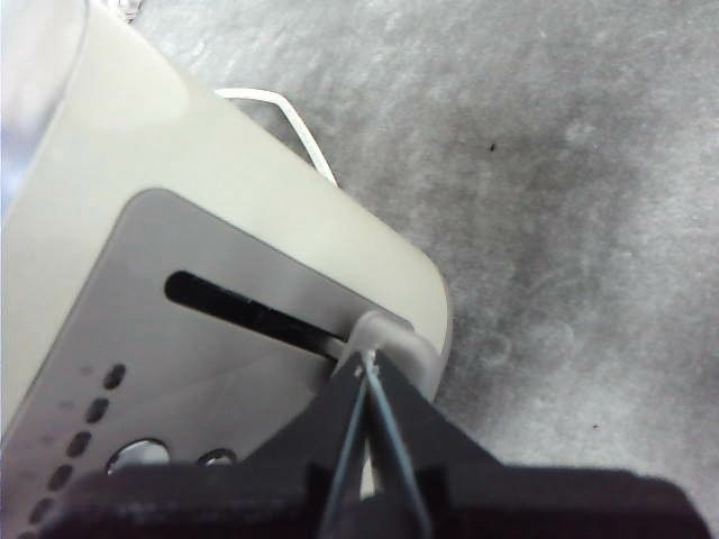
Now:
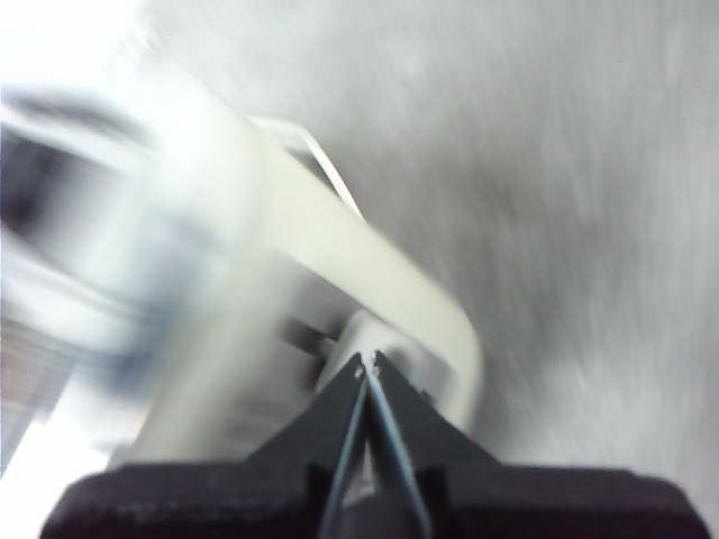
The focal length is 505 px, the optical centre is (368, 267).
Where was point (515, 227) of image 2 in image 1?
[497, 171]
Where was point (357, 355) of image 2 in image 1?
on the gripper
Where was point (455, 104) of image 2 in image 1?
[435, 44]
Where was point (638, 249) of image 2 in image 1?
[634, 185]
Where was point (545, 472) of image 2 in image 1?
on the gripper
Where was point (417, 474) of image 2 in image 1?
on the gripper
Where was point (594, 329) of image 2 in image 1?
[583, 277]
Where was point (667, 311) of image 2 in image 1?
[667, 252]
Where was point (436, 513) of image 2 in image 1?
on the gripper
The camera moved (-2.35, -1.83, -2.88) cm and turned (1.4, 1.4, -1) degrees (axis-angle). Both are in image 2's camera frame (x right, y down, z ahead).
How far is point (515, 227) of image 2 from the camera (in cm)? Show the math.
Match in image 1: (497, 171)
Lens distortion: small
Without the rotation = (497, 171) rotated by (-1.4, -1.4, 1) degrees = (485, 186)
Disparity in y = 186 − 227 = -41 px
Pixels from centre = 186 − 267 = -81 px
Depth = (focal length × move down − pixels from centre × move ahead) / disparity = (505 × (-1.83) − (-81) × (-2.88)) / (-41) = (-924.15 − 233.28) / (-41) = -1157.43 / (-41) = 28.2 cm
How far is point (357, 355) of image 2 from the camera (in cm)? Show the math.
Match in image 1: it moves with the camera, so can't triangulate
Estimated depth ≈ 12.7 cm
